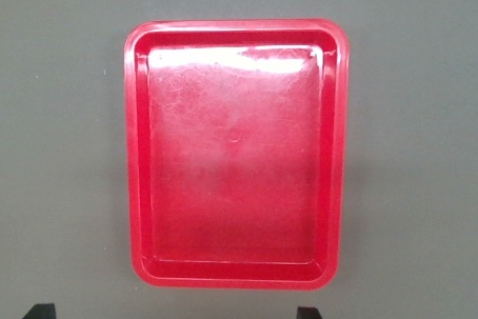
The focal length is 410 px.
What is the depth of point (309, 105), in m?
0.51
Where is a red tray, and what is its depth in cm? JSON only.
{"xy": [237, 102], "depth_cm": 51.4}
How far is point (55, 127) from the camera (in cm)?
53.9
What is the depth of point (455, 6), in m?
0.48
